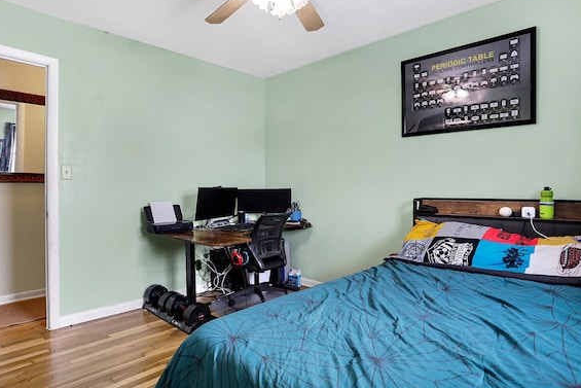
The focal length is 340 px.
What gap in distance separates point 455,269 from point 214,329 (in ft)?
5.10

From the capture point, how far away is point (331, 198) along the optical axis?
3.64 metres

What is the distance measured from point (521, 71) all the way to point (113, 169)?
3.35 meters

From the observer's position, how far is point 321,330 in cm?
129

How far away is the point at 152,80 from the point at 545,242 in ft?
11.2

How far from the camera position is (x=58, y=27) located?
2.73m

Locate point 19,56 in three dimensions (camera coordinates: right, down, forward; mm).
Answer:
(-2063, -1048, 2559)

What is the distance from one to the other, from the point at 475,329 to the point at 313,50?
9.74ft

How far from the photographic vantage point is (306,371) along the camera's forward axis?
1003 mm

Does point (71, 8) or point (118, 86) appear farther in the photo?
point (118, 86)

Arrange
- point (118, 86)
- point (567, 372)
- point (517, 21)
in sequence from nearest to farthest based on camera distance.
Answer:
point (567, 372)
point (517, 21)
point (118, 86)

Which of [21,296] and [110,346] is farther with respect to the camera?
[21,296]

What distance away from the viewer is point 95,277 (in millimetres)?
2963

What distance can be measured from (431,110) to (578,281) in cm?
161

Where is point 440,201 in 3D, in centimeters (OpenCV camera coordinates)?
(122, 6, 279)

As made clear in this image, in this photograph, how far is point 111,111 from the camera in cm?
303

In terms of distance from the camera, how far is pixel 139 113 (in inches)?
126

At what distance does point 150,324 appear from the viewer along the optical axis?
2.84 meters

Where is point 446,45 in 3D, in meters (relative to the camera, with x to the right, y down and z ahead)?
(1.28, -1.21, 2.79)

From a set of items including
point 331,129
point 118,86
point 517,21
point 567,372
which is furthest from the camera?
point 331,129

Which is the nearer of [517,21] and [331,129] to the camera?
[517,21]

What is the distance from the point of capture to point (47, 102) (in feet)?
8.89

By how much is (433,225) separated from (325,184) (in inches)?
52.9
